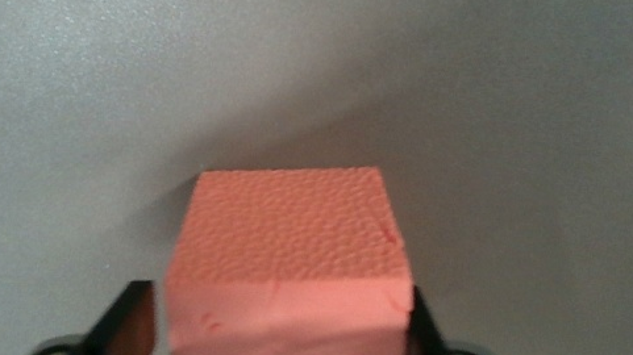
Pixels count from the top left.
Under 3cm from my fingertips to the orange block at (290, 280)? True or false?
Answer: false
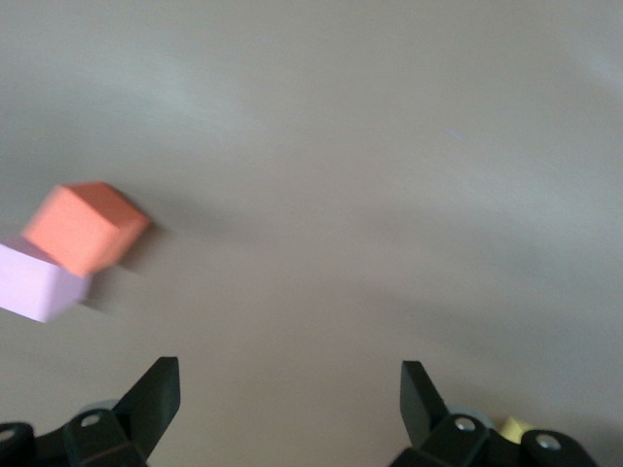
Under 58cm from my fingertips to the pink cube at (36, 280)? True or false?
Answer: true
